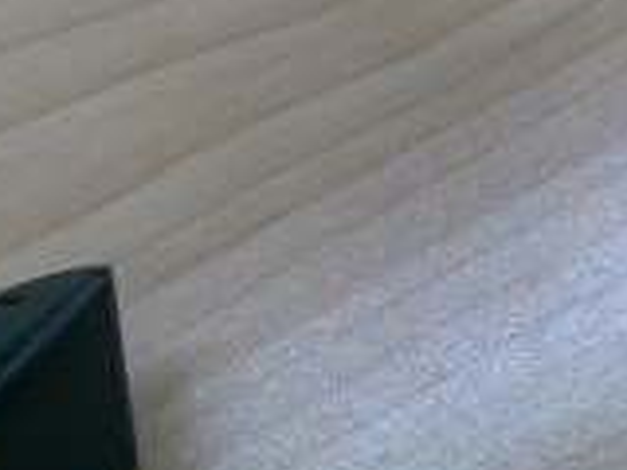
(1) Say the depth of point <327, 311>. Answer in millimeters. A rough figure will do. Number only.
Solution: 106
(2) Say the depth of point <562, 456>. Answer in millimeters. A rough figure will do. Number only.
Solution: 93
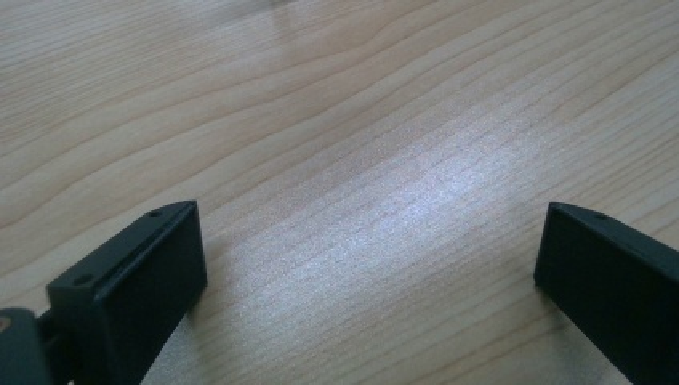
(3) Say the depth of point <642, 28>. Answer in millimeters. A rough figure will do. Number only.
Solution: 143
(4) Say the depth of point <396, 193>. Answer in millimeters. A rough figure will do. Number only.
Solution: 109
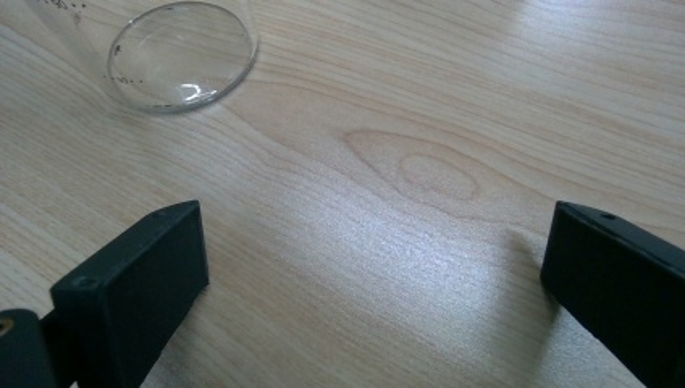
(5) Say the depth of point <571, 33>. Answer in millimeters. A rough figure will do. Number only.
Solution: 134
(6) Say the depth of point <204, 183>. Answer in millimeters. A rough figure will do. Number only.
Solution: 109
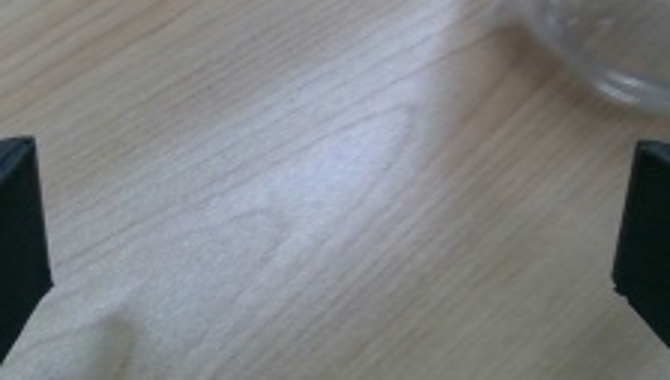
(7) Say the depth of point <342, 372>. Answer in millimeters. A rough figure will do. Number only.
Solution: 125
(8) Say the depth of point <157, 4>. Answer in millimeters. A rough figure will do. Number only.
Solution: 156
